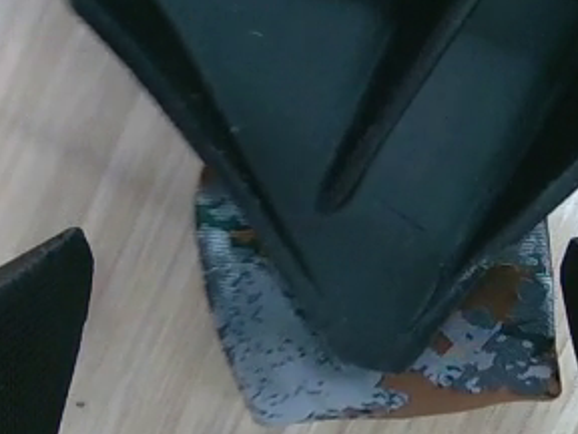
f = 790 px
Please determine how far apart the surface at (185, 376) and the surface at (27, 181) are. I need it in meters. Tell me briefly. The distance separating the surface at (185, 376) and the surface at (27, 181) is roughly 0.057 m.
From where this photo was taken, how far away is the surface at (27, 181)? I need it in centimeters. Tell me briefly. In this image, the depth of the surface at (27, 181) is roughly 18.3 cm.
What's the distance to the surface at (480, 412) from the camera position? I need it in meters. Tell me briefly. In camera coordinates, the surface at (480, 412) has a depth of 0.174 m.
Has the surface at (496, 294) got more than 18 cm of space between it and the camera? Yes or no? No.
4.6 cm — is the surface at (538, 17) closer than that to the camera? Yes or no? No.
